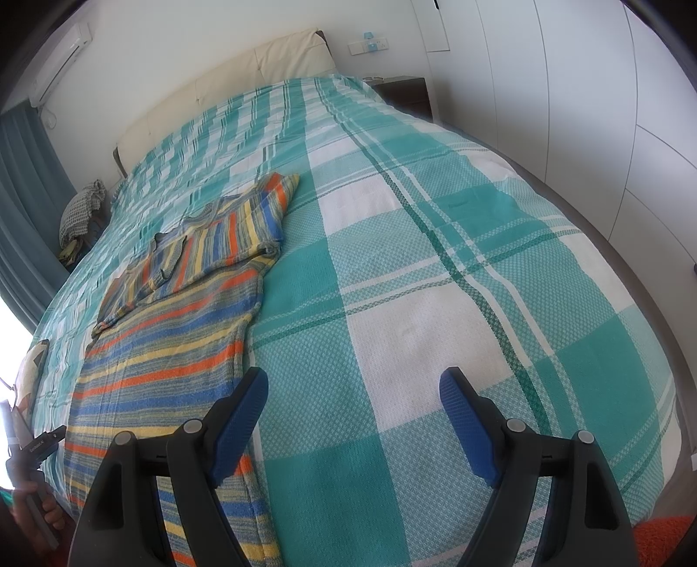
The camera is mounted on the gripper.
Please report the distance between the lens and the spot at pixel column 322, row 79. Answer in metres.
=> 1.134 m
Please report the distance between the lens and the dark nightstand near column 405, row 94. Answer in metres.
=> 1.178 m
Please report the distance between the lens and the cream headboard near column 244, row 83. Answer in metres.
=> 1.103 m
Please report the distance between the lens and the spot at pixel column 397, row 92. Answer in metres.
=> 1.168 m
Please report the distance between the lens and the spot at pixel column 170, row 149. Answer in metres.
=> 1.137 m
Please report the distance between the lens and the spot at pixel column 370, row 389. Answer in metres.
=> 0.143 m
